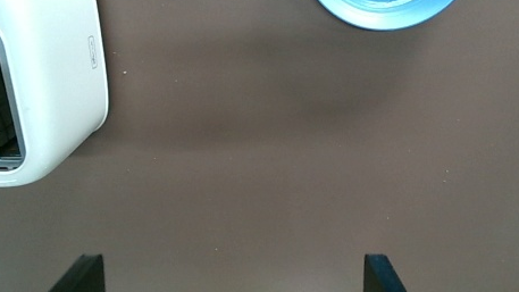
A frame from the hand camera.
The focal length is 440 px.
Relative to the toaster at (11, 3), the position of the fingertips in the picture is lower.
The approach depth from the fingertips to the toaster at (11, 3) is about 21.8 cm.
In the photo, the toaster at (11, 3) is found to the left of the gripper.
